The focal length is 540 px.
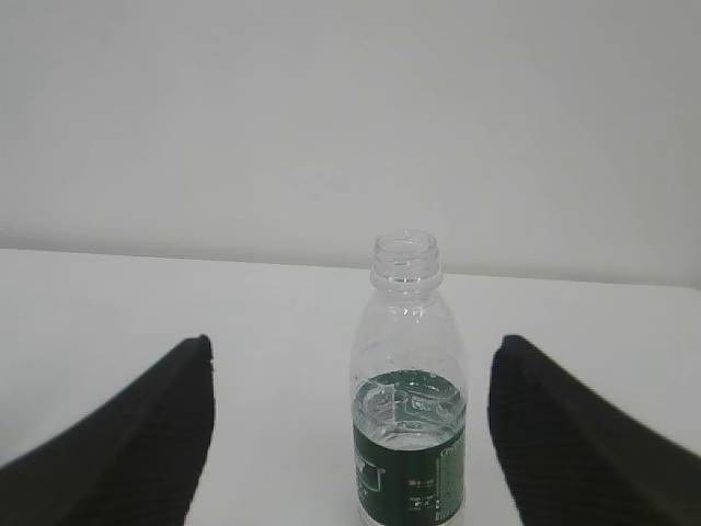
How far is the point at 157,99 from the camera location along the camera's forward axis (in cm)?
55.0

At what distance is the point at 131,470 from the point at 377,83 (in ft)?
1.522

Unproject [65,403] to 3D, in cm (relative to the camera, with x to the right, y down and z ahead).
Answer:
(-21.6, 12.0, 40.6)

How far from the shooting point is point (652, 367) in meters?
0.419

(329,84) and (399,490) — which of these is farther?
(329,84)

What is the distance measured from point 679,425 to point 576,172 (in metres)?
0.236

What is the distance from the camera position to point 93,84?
556mm

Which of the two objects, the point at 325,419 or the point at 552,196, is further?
the point at 552,196

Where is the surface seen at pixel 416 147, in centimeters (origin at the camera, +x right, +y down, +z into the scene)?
(6.2, -9.3, 52.2)

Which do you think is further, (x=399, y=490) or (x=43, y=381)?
(x=43, y=381)

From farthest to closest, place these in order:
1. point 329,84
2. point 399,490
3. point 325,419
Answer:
point 329,84, point 325,419, point 399,490

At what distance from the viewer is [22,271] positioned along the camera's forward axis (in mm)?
607

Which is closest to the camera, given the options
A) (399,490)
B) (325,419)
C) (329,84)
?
(399,490)

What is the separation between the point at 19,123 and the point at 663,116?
2.120ft

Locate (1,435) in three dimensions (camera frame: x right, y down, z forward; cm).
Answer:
(-24.5, 13.4, 37.8)

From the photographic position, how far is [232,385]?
1.371ft

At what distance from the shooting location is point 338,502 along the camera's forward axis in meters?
0.319

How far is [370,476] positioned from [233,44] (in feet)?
1.336

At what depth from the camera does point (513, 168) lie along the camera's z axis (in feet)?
1.687

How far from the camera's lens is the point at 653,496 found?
65 millimetres

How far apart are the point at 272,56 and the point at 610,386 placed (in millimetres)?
403

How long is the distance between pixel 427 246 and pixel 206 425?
147 millimetres

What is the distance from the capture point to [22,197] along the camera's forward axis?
25.16 inches
